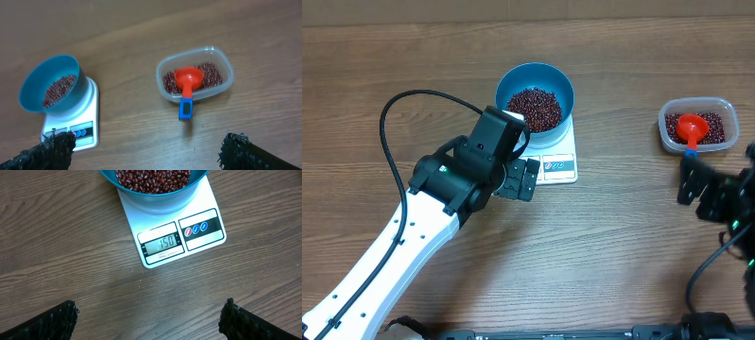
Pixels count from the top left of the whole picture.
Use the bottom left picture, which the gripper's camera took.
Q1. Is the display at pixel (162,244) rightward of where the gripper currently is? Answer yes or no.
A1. yes

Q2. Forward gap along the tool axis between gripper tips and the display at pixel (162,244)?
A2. Estimated 171 millimetres.

